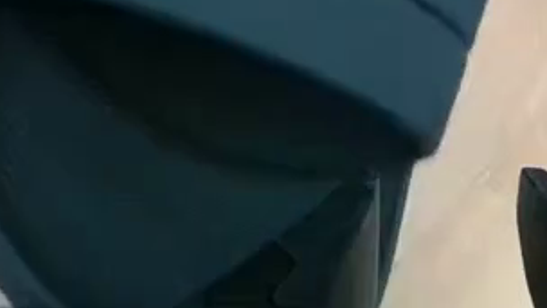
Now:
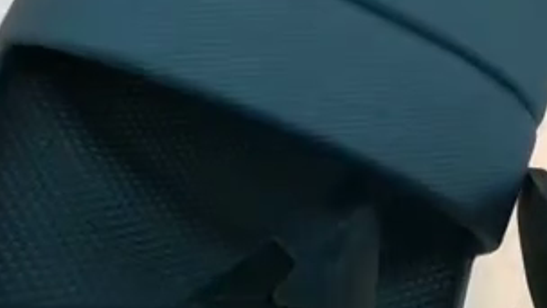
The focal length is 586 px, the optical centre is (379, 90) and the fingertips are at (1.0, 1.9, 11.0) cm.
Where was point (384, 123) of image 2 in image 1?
[348, 55]
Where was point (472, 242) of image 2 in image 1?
[414, 150]
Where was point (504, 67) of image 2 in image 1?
[443, 5]
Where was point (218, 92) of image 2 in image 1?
[203, 27]
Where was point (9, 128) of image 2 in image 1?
out of view
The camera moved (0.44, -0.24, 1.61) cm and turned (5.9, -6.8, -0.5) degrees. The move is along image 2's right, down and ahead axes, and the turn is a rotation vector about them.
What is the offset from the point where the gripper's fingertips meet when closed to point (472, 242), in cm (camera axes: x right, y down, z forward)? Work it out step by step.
Same point in image 1: (414, 150)
Lens distortion: small
Without the rotation = (414, 150) rotated by (-5.9, 6.8, 0.5) degrees = (485, 214)
Parallax in y = 214 - 242 = -28 px
Pixels from centre = 214 - 90 = 124 px
Depth = (focal length * move down - pixels from centre * move ahead) / parallax = (586 * (-0.24) - 124 * 1.61) / (-28) = (-140.64 - 199.64) / (-28) = -340.28 / (-28) = 12.2 cm
Right of the camera = (x - centre x) * depth / focal length = (472 - 379) * 12.2 / 586 = 1.9 cm
Down from the camera = (y - centre y) * depth / focal length = (242 - 90) * 12.2 / 586 = 3.2 cm
Offset = (right, down, depth) - fingertips = (1.9, 3.2, 12.2) - (1.0, 1.9, 11.0) = (0.9, 1.3, 1.2) cm
If I closed now, would that point be between the fingertips? maybe
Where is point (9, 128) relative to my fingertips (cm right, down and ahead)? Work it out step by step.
Same point in image 1: out of view, so can't triangulate
Depth ≈ 10.2 cm
Right of the camera = (x - centre x) * depth / focal length = (9 - 379) * 10.2 / 586 = -6.4 cm
Down from the camera = (y - centre y) * depth / focal length = (128 - 90) * 10.2 / 586 = 0.7 cm
Offset = (right, down, depth) - fingertips = (-6.4, 0.7, 10.2) - (1.0, 1.9, 11.0) = (-7.4, -1.2, -0.8) cm
If I closed now, would that point be between the fingertips? no
